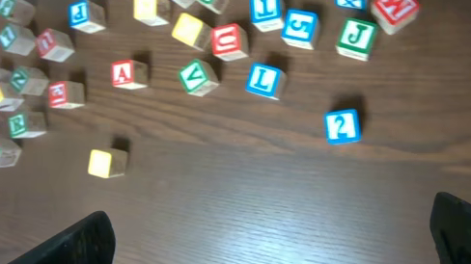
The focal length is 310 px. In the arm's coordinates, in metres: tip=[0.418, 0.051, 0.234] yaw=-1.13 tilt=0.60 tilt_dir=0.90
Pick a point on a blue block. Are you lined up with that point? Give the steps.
Blue block: at (343, 128)
Going straight down, the gripper lands at: (329, 172)
Error right in the picture: about 0.016 m
Error up in the picture: about 0.043 m
Picture right, in the arm's axes = (cos(yaw), sin(yaw)) = (cos(-1.13), sin(-1.13)) = (0.427, -0.904)
Picture up, in the arm's axes = (-sin(yaw), cos(yaw)) = (0.904, 0.427)
Move = error right * picture right + error up * picture up = 0.016 * (0.427, -0.904) + 0.043 * (0.904, 0.427) = (0.046, 0.004) m
Goal = tip + move = (0.418, 0.051) + (0.046, 0.004) = (0.464, 0.055) m
Distance to move = sqrt(0.046^2 + 0.004^2) = 0.046 m
Lined up (within 0.02 m)? 0.046 >= 0.02, so no
